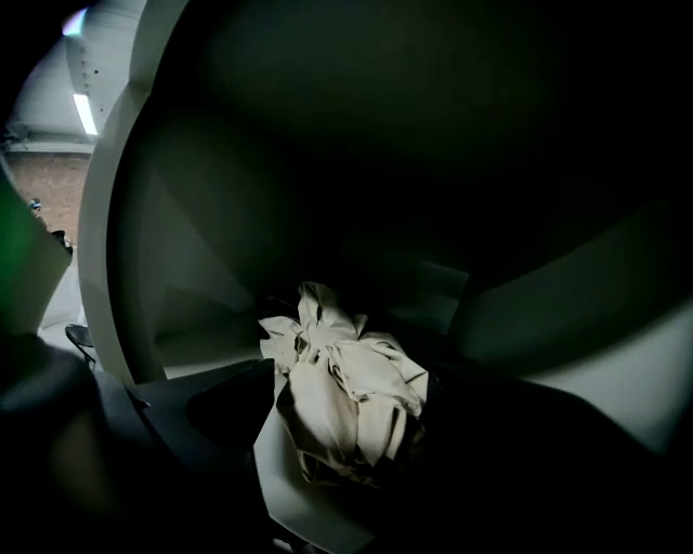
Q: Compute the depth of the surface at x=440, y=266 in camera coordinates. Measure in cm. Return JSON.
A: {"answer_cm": 27.9}
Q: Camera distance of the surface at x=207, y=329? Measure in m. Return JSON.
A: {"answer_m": 0.150}
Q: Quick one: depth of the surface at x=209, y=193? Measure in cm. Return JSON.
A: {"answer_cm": 12.1}
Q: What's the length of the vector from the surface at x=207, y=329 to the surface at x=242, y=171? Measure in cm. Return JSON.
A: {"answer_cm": 18.3}
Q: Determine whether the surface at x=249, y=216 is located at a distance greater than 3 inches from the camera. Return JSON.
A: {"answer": true}
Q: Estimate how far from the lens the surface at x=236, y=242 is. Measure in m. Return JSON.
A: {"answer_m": 0.167}
